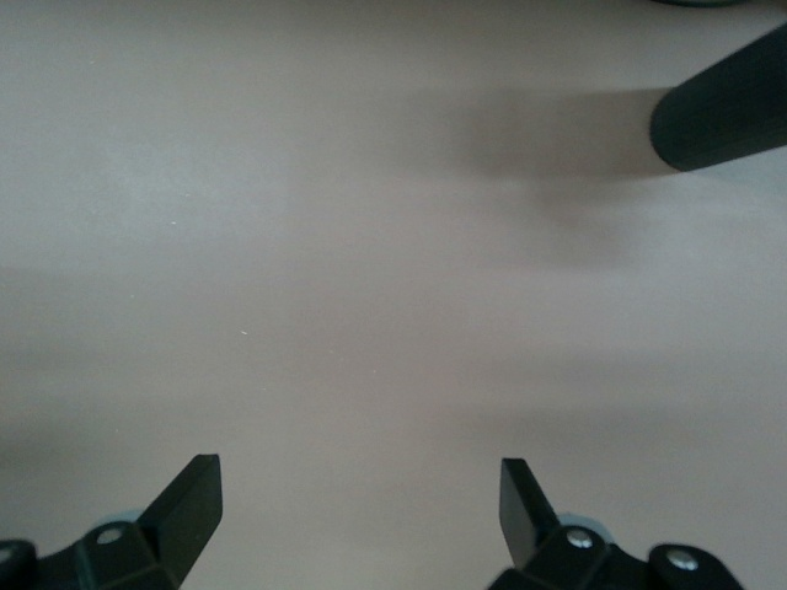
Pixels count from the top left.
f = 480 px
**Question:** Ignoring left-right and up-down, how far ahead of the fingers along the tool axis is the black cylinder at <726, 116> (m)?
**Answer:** The fingertips would draw level with the black cylinder at <726, 116> after a forward move of 0.257 m.

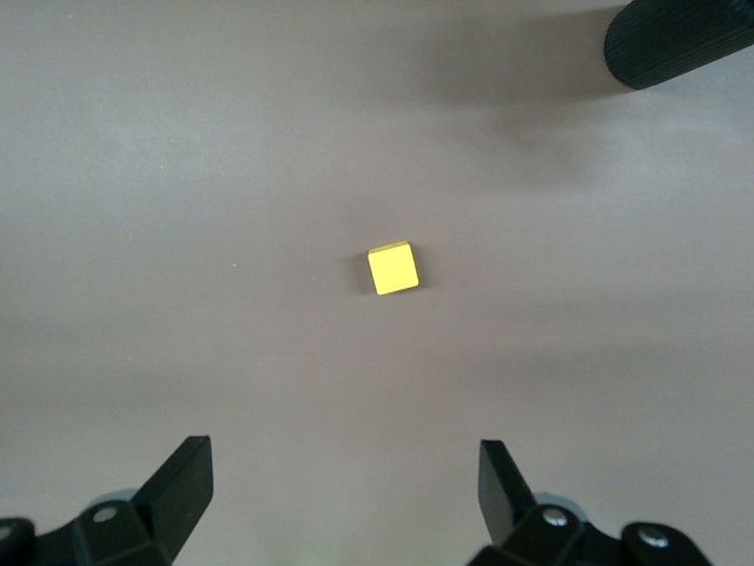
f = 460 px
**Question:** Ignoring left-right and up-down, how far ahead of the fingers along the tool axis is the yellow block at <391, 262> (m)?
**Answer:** The fingertips would draw level with the yellow block at <391, 262> after a forward move of 0.366 m.

